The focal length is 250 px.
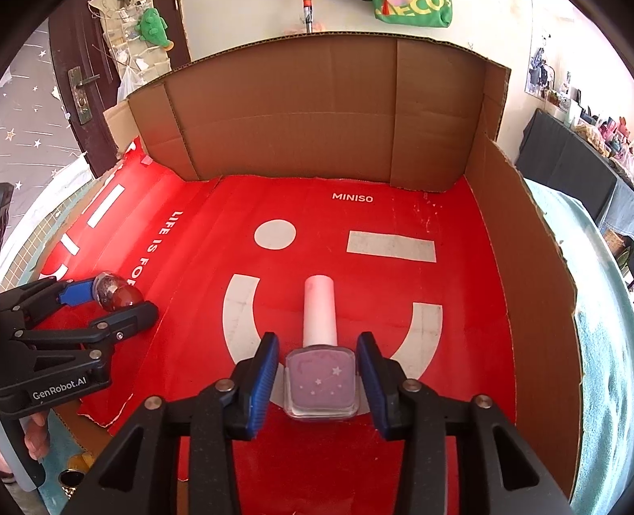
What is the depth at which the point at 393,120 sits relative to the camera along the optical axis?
0.556 ft

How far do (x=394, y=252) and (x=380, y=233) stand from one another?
0.020m

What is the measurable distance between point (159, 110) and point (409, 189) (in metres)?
0.270

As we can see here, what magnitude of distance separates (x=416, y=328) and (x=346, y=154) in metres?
0.154

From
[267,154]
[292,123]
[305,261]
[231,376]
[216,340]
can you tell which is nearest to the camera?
[231,376]

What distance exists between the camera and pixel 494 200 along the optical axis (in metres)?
0.130

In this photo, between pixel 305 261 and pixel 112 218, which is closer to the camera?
pixel 305 261

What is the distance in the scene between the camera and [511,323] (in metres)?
0.095

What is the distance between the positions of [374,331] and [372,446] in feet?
0.212

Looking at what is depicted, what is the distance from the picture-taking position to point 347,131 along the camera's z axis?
188mm

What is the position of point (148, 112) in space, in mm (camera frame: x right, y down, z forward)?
(-184, -165, 192)

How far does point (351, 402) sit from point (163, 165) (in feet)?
1.020

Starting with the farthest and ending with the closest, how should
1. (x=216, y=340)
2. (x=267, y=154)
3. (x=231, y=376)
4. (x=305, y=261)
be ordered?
(x=267, y=154)
(x=305, y=261)
(x=216, y=340)
(x=231, y=376)

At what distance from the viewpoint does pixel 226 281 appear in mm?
161

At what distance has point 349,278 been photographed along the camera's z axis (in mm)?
160

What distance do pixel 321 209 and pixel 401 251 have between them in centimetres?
7.5

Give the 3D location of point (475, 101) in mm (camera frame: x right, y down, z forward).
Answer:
(119, -121, 132)

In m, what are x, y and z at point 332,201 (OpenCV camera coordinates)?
(0.013, -0.048, 0.210)

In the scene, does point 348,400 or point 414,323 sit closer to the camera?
point 348,400

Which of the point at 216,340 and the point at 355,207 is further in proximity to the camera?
the point at 355,207

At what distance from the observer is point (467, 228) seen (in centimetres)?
16.2

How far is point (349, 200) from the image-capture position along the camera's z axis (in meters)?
0.209

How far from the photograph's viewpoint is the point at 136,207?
0.212 meters
